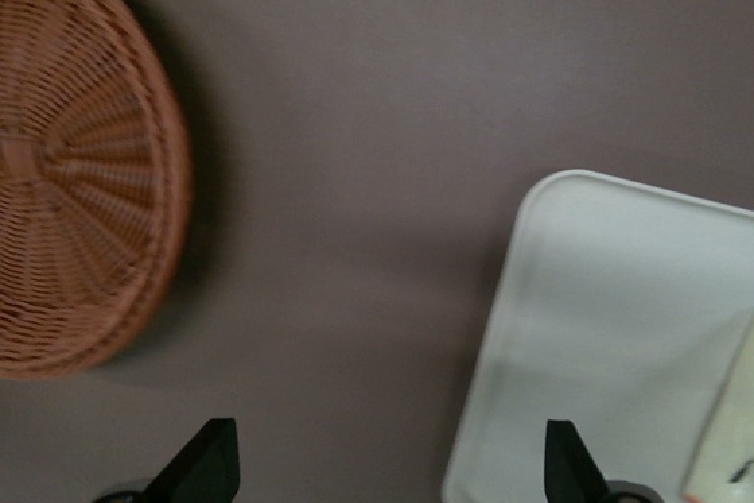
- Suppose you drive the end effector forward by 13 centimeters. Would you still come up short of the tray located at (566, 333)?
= yes
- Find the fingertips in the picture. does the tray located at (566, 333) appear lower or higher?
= higher
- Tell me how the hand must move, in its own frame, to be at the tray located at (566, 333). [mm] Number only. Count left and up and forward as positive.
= [-100, -26, 177]
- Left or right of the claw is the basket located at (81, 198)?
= left
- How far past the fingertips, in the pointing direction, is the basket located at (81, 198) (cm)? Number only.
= 21.2
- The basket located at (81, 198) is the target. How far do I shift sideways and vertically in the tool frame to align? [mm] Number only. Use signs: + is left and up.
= [232, 60]
